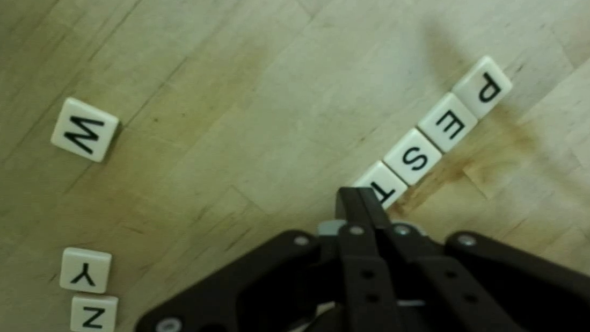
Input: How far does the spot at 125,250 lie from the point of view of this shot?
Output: Approx. 16.7 cm.
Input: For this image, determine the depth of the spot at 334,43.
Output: Approx. 15.0 cm.
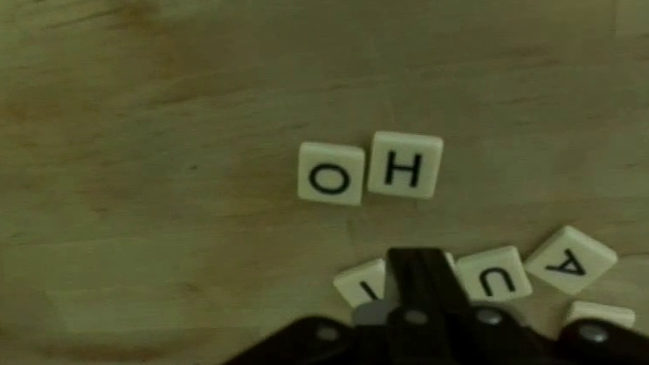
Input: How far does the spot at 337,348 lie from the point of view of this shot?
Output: Approx. 11.3 cm.
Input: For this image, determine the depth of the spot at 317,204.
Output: Approx. 19.3 cm.
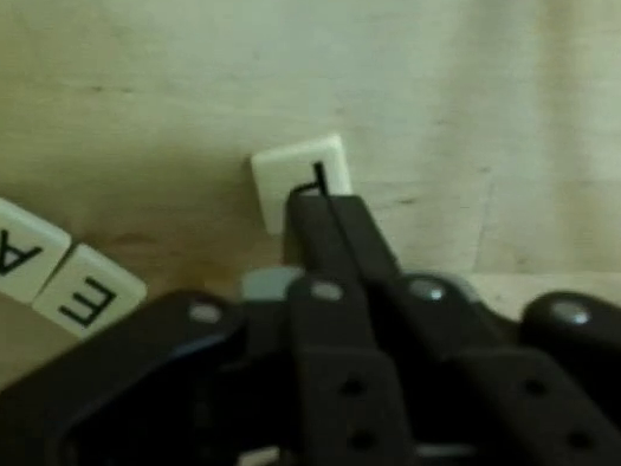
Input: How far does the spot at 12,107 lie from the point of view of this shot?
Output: Approx. 16.4 cm.
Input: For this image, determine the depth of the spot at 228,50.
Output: Approx. 16.7 cm.
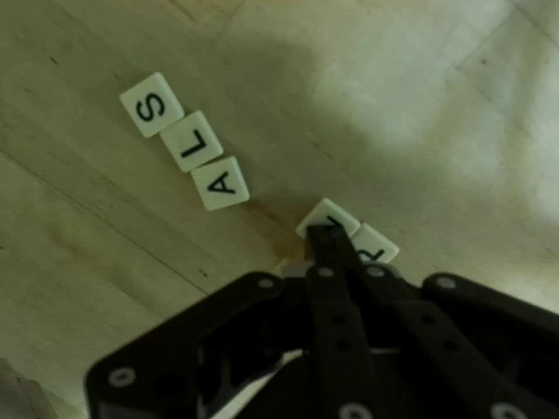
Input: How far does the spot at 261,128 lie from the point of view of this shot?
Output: Approx. 16.1 cm.
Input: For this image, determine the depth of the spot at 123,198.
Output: Approx. 17.9 cm.
